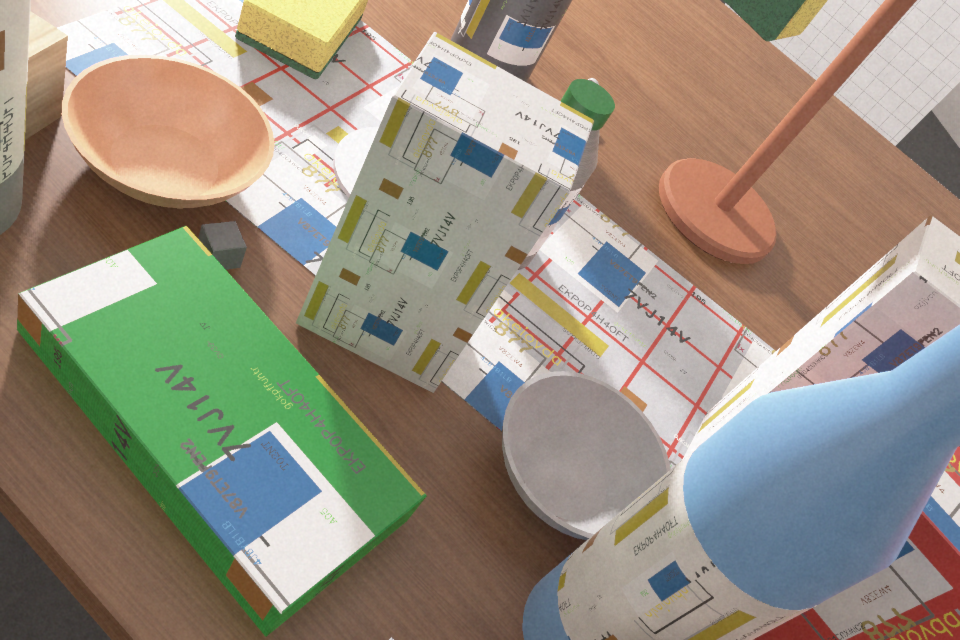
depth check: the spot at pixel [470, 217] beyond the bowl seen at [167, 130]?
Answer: no
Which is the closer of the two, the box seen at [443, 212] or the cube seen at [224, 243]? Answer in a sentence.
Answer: Looking at the box seen at [443, 212] and the cube seen at [224, 243], what sits nearer the lens is the box.
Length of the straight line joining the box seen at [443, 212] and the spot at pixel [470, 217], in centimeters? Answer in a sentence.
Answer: Going straight from the box seen at [443, 212] to the spot at pixel [470, 217] covers 1.3cm.
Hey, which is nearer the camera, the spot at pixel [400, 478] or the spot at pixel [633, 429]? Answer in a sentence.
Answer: Between the spot at pixel [400, 478] and the spot at pixel [633, 429], the one more in the foreground is the spot at pixel [400, 478].
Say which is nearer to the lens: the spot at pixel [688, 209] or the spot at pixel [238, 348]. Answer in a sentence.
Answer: Comparing the spot at pixel [688, 209] and the spot at pixel [238, 348], the smaller distance from the camera belongs to the spot at pixel [238, 348].
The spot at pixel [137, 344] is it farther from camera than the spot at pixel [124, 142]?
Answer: no
